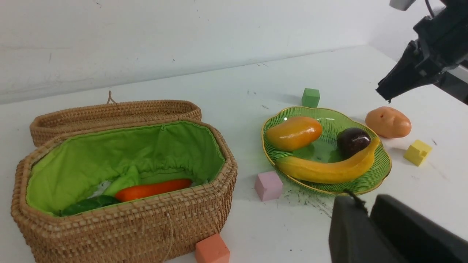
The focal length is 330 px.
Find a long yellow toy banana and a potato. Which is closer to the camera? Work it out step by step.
Long yellow toy banana: at (333, 172), depth: about 57.1 cm
Potato: at (387, 121), depth: about 69.1 cm
Compare the depths: 57.1 < 69.1
Closer: long yellow toy banana
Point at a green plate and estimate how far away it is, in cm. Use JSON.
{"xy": [320, 152], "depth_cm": 66.0}
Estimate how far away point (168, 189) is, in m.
0.51
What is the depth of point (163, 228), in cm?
41.1
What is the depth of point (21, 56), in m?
0.64
